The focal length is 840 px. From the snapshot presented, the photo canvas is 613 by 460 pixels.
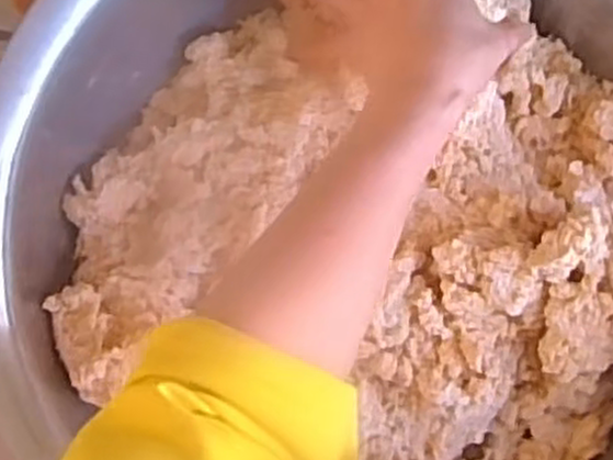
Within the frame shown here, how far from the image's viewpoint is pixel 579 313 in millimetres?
450

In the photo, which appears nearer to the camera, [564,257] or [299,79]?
[564,257]

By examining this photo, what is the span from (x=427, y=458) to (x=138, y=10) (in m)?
0.316

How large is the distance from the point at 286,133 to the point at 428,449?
212mm

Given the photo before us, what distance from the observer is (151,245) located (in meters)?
0.514

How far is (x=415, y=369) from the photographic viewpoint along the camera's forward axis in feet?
1.605

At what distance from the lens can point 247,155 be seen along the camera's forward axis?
53.0 centimetres

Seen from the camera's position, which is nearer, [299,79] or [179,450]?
[179,450]

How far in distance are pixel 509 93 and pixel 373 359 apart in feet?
0.637

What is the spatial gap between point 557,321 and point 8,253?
0.305m

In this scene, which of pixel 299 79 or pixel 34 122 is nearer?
pixel 34 122

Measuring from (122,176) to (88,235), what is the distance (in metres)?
0.042

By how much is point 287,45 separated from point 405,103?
15.3 centimetres

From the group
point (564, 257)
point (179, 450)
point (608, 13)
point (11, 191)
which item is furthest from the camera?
point (608, 13)

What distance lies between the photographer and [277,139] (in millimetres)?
531

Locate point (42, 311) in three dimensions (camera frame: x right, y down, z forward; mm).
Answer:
(-149, 46, 493)

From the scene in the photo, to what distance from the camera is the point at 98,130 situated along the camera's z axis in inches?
21.39

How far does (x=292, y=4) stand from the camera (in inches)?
21.72

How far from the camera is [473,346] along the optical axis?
48.0 cm

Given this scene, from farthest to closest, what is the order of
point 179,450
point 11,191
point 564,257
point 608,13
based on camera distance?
point 608,13 → point 11,191 → point 564,257 → point 179,450

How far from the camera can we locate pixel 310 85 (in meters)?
0.529

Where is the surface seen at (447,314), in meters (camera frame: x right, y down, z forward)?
(0.083, 0.049, 0.485)

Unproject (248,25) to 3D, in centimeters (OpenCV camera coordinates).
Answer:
(-3.8, -13.7, 57.3)
